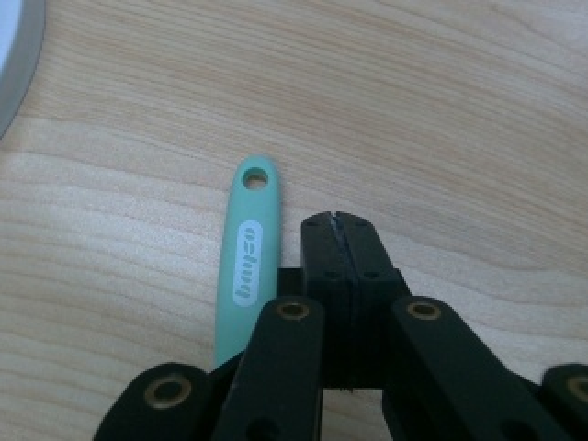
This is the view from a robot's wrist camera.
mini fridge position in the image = No mini fridge visible.
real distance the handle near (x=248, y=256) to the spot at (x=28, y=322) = 2.7 inches.
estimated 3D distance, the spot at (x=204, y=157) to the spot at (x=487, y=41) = 4.3 inches.
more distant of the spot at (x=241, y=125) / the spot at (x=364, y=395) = The spot at (x=241, y=125).
